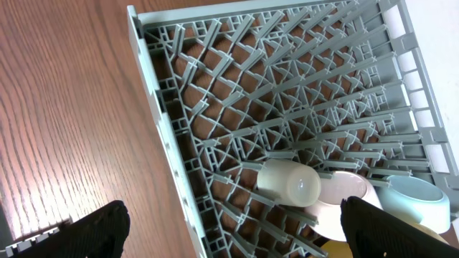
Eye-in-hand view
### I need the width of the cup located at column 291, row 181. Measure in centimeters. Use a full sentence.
The cup located at column 291, row 181 is approximately 6.5 centimeters in width.

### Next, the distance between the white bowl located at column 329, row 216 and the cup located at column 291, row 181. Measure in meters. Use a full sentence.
From the white bowl located at column 329, row 216 to the cup located at column 291, row 181 it is 0.083 meters.

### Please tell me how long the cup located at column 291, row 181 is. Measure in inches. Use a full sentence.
At its longest, the cup located at column 291, row 181 measures roughly 4.1 inches.

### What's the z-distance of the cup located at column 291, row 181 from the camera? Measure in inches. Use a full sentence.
From where the picture was taken, the cup located at column 291, row 181 is about 12.8 inches away.

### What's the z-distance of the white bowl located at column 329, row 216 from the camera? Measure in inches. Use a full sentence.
The estimated depth of the white bowl located at column 329, row 216 from the camera is 13.4 inches.

